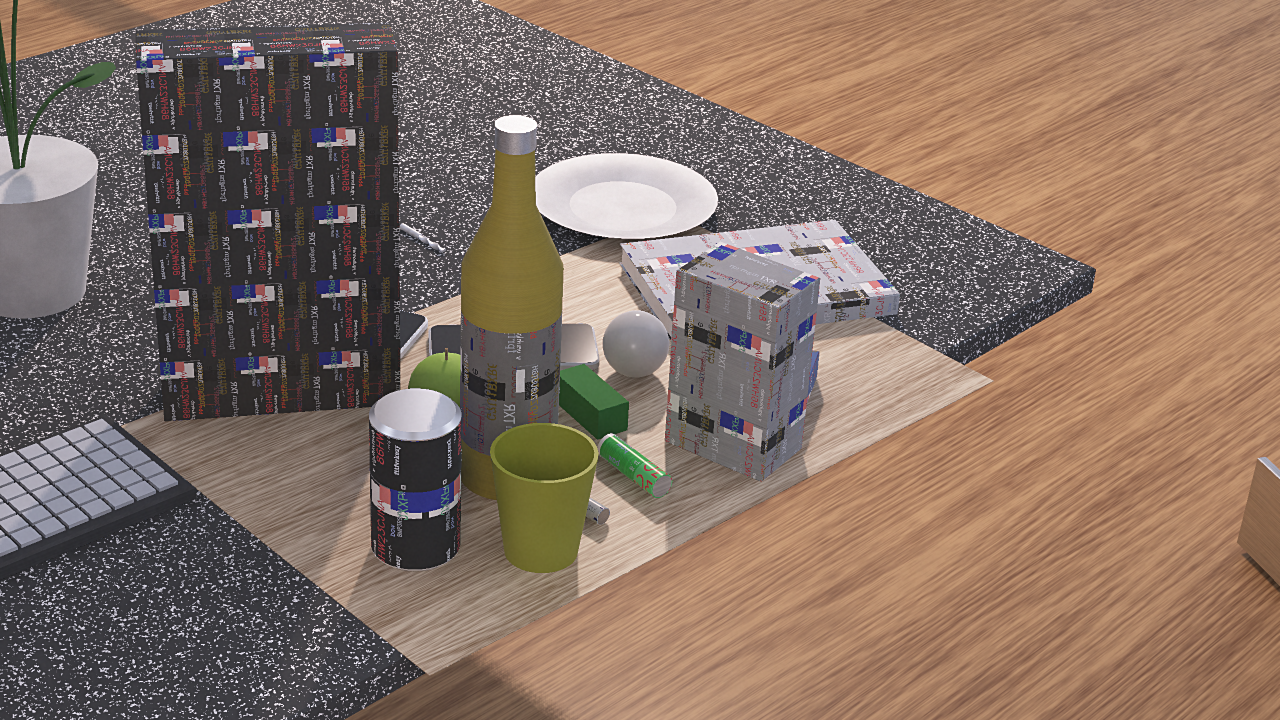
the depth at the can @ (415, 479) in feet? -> 4.9 ft
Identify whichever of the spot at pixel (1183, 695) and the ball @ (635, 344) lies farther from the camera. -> the spot at pixel (1183, 695)
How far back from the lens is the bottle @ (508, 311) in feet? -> 5.0 ft
